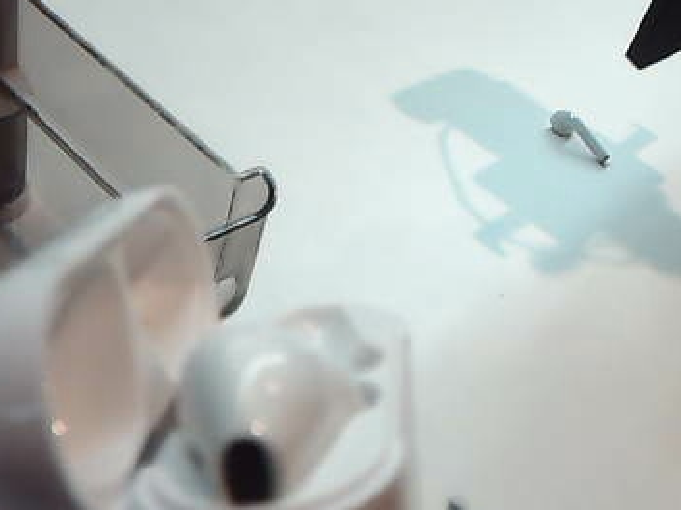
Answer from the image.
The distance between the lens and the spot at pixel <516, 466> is 32 centimeters.
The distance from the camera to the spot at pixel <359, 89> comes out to 49 centimeters.
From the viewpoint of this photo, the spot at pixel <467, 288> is 38 centimeters away.
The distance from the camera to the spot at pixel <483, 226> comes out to 42 centimeters.
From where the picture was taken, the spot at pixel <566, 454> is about 32 centimeters away.
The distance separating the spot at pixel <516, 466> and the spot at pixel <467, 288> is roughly 9 centimeters.
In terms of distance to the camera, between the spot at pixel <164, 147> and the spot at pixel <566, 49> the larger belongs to the spot at pixel <566, 49>.
